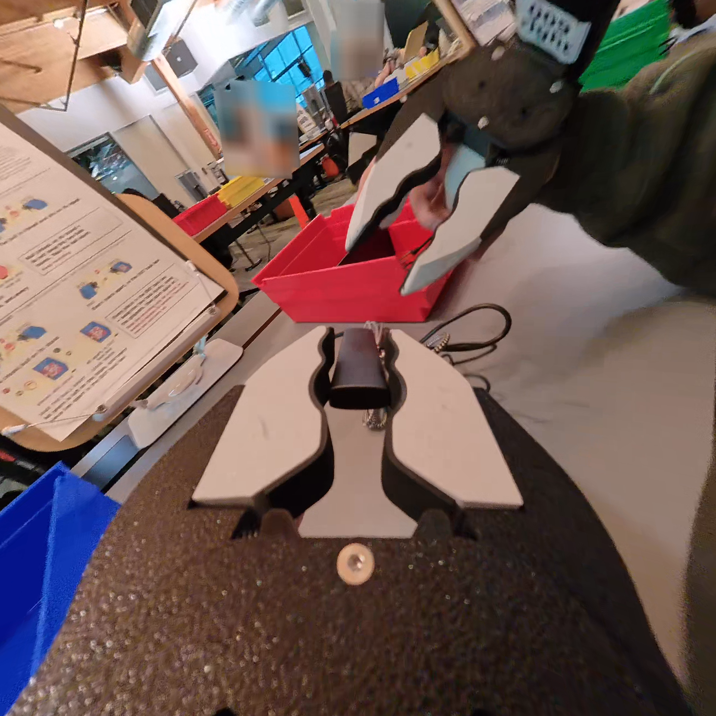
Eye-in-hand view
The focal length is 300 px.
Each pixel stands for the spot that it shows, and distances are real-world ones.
A straight line from the point at (455, 423) to the point at (568, 151) would be 24.1cm long.
By my estimate, the point at (455, 423) is 8.0cm from the camera.
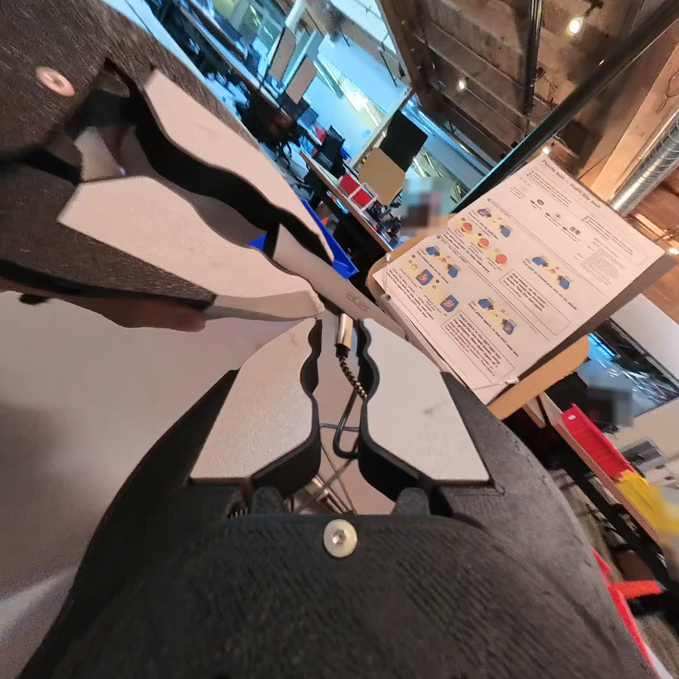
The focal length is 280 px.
A straight line from the point at (135, 220) to the point at (540, 108) would be 641.2cm long.
By my estimate, the point at (135, 220) is 8.2cm from the camera.
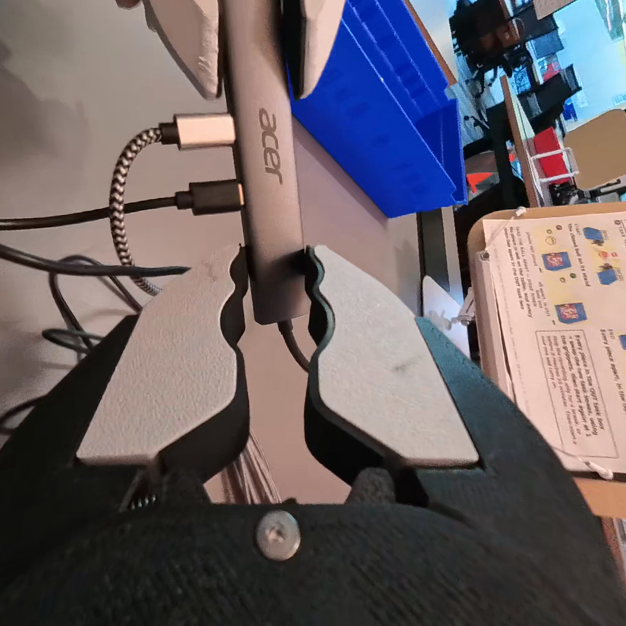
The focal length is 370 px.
A straight line from the point at (278, 133) to the point at (138, 372) would be 8.6cm long.
By my estimate, the point at (77, 620) is 4.4cm from the camera.
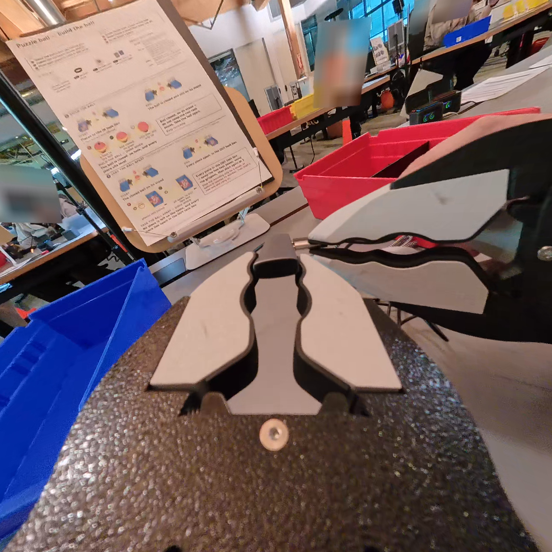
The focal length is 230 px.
A straight line from the point at (170, 226) to the point at (484, 3) would be 398.8cm long.
By my estimate, the point at (190, 51) is 46.4cm from the camera.
